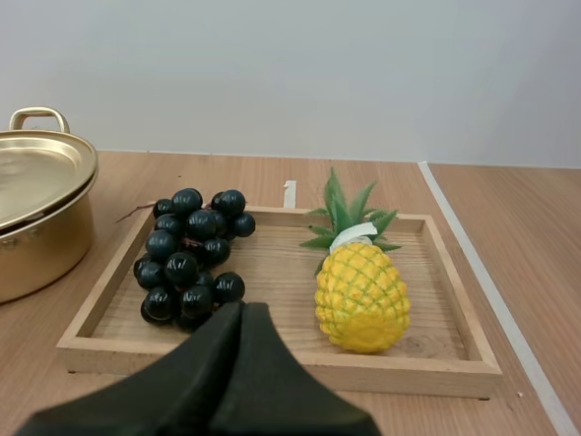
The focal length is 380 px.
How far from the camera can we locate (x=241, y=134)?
1.553ft

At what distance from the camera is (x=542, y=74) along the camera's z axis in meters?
0.422

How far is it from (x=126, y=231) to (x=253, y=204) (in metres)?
0.125

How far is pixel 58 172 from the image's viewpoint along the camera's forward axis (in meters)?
0.296

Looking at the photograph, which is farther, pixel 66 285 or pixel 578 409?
pixel 66 285

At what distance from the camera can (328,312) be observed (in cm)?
22.2

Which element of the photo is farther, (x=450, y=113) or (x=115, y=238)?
(x=450, y=113)

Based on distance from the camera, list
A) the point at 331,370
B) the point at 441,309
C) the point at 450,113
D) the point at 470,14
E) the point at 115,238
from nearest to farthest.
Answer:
the point at 331,370, the point at 441,309, the point at 115,238, the point at 470,14, the point at 450,113

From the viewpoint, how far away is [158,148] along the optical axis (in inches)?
19.20

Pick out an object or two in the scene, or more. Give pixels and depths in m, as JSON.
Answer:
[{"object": "small yellow pineapple", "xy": [361, 292], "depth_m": 0.216}]

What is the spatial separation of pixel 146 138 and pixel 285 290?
306mm

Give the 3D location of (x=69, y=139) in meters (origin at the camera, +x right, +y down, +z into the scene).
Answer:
(-0.194, -0.069, 0.331)

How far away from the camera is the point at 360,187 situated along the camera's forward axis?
43.2cm

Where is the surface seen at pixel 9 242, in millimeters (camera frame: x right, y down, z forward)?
(-184, 16, 247)

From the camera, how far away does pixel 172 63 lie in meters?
0.428

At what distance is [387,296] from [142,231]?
21.4 cm

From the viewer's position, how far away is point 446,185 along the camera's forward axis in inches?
17.33

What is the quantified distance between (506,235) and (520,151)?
0.168m
